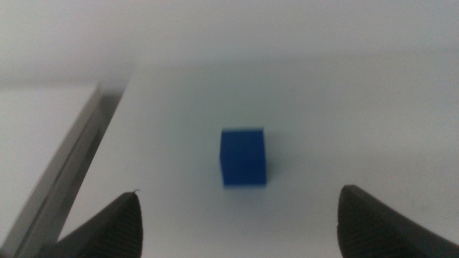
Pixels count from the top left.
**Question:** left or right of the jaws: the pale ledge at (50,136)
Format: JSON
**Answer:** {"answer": "left"}

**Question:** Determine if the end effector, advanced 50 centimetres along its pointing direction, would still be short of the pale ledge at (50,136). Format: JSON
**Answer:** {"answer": false}

